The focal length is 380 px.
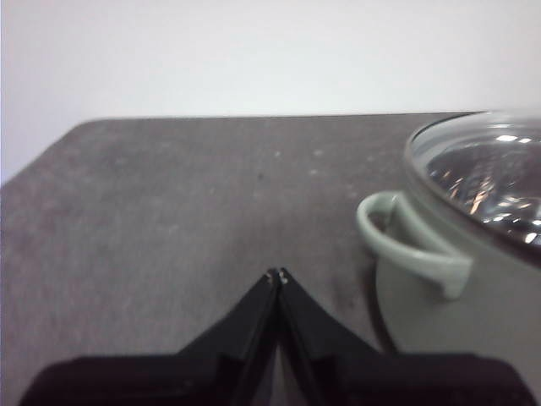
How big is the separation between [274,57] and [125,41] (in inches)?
10.62

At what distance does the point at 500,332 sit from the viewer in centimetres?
17.6

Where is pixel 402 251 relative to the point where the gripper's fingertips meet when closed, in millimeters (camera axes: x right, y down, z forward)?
(63, -3, 59)

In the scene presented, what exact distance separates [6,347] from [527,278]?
33.8 centimetres

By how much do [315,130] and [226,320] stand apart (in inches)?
25.19

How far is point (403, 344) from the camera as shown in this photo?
24.5 cm

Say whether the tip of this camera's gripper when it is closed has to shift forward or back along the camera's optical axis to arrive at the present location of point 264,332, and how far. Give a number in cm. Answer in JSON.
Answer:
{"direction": "back", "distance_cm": 3.5}

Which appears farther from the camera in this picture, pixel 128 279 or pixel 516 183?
pixel 128 279

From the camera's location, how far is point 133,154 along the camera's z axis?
0.599 m

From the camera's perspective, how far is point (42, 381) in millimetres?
53

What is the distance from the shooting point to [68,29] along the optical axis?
67.1 cm

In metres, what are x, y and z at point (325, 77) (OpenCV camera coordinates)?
(0.097, -0.250, 0.762)

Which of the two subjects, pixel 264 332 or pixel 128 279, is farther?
pixel 128 279

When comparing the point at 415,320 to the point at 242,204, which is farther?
the point at 242,204

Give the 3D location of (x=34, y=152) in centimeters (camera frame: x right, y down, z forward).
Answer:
(-49.0, -10.3, 77.9)

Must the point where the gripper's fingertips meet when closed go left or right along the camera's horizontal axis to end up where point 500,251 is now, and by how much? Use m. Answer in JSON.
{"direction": "right", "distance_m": 0.098}

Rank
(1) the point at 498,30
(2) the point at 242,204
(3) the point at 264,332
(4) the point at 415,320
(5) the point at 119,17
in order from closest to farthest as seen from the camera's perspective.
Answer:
(3) the point at 264,332 → (4) the point at 415,320 → (2) the point at 242,204 → (5) the point at 119,17 → (1) the point at 498,30

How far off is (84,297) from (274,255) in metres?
0.173

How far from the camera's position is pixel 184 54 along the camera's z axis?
0.714 meters

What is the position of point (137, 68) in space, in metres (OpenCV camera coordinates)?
(-0.259, -0.252, 0.718)

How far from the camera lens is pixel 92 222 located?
43.2 cm

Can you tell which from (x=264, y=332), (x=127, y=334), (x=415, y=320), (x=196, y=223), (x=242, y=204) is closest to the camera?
(x=264, y=332)

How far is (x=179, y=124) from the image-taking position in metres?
0.731

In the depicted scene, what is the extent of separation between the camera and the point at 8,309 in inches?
12.50

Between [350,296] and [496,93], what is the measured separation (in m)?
0.703

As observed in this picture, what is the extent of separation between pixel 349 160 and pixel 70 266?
1.317 ft

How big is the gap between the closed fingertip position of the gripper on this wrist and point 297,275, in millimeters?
230
